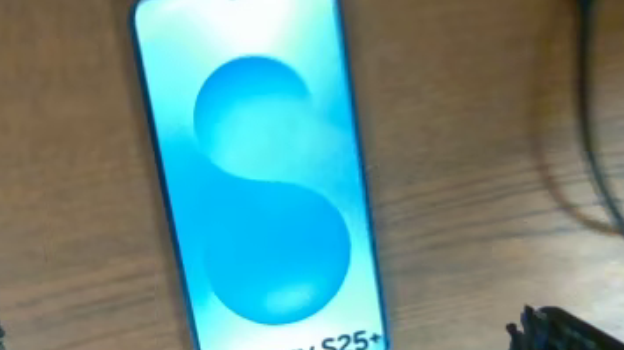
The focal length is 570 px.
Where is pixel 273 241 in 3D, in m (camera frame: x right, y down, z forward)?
(-0.015, 0.025, 0.220)

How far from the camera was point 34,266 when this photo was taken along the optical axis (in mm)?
210

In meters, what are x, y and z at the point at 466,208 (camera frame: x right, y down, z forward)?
(0.063, 0.013, 0.243)

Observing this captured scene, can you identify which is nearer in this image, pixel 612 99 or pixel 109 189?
pixel 109 189

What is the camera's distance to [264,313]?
0.224 meters

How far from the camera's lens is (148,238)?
217mm

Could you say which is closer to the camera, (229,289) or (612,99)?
(229,289)

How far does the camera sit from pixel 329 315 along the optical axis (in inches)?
9.06

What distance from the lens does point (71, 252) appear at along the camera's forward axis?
0.696ft

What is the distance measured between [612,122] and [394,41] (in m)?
0.103

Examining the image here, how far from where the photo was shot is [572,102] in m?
0.245

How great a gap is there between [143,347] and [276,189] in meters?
0.082

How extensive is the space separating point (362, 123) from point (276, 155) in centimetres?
3.8

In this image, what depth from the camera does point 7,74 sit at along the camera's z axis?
196 mm

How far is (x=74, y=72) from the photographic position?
20.1 cm

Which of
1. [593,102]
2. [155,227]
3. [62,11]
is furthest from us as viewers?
[593,102]

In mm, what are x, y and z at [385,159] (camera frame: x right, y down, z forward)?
(29, -7, 232)

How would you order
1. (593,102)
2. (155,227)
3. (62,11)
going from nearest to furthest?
(62,11) → (155,227) → (593,102)

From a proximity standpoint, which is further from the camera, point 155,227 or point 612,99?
point 612,99

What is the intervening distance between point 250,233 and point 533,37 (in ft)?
0.456

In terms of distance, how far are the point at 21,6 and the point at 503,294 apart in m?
0.224

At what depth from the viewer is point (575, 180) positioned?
252 mm

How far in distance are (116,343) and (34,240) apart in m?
0.052
